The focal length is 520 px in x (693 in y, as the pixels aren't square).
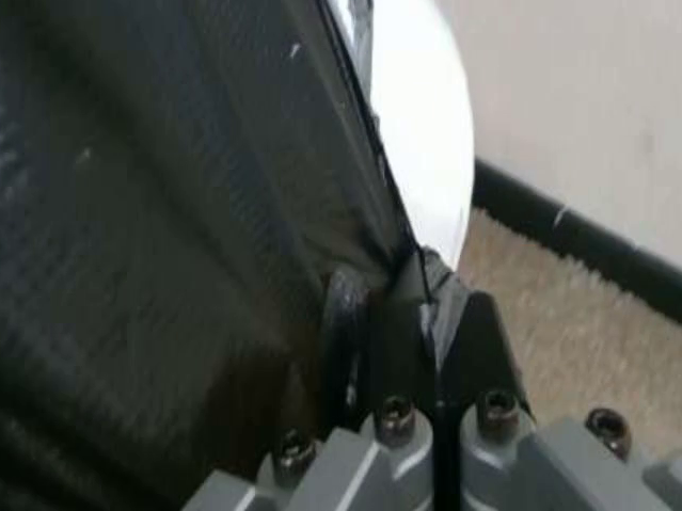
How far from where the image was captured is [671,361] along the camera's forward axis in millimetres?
523

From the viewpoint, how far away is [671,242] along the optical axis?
0.533 meters

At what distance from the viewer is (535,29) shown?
47.8 cm

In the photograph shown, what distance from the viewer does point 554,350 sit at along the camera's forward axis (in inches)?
21.55

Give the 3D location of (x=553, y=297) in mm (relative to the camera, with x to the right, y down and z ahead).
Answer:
(243, 36, 574)

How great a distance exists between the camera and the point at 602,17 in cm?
43.4

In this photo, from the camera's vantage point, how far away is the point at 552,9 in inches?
17.99

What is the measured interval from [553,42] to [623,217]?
0.601 feet

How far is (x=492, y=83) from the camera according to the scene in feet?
1.780

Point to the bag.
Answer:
(138, 166)

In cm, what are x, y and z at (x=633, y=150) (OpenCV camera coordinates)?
(29.5, -7.9, 49.5)

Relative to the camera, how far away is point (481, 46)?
52.3cm
